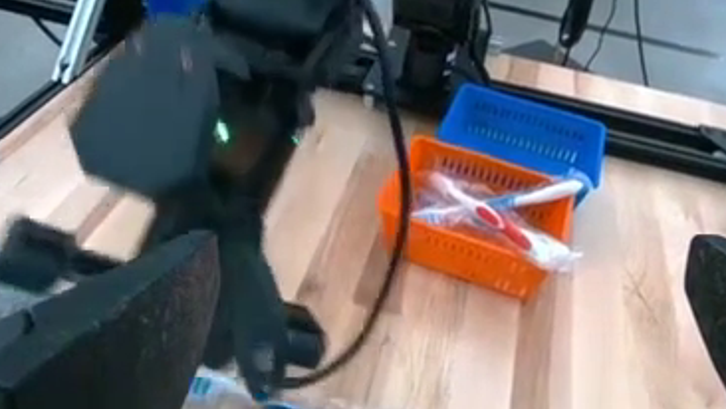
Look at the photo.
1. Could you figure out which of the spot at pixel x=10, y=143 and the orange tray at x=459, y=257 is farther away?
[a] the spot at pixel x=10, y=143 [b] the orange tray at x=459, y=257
a
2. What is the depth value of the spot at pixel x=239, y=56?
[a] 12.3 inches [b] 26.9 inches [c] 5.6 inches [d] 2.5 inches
a
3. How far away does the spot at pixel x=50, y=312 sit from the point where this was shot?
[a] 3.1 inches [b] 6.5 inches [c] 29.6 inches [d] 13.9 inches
a
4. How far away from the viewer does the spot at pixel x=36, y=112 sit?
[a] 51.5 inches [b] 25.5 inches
b
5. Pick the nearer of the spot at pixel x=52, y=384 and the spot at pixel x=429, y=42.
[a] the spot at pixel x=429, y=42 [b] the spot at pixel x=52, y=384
b
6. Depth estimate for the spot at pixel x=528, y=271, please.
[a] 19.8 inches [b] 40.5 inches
a
